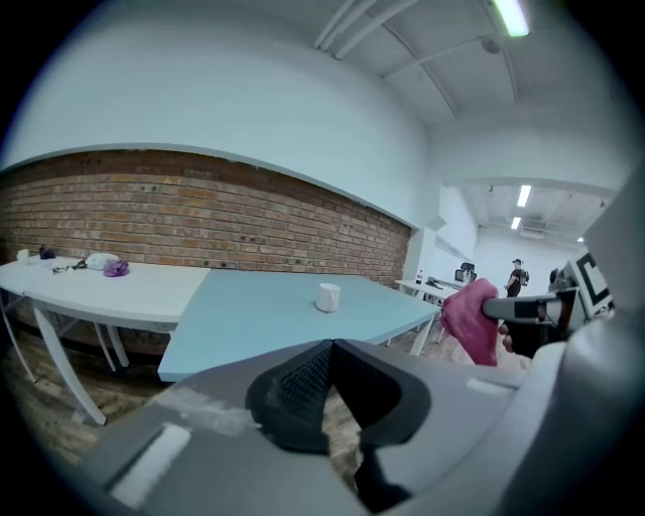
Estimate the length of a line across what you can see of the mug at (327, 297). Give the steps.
True size ≈ 9.9 cm
Edge pixels: (326, 311), (329, 283)
Size in pixels = √((329 − 326)² + (311 − 283)²) = 28 px
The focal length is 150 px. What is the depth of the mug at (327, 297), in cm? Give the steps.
Distance from the camera = focal length × true size ÷ size in pixels = 150 × 9.9 ÷ 28 = 53.0 cm
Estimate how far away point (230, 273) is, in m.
0.757
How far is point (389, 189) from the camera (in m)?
1.208
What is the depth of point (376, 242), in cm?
141.4
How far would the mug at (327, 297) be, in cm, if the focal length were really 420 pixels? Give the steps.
Distance from the camera = focal length × true size ÷ size in pixels = 420 × 9.9 ÷ 28 = 148.5 cm
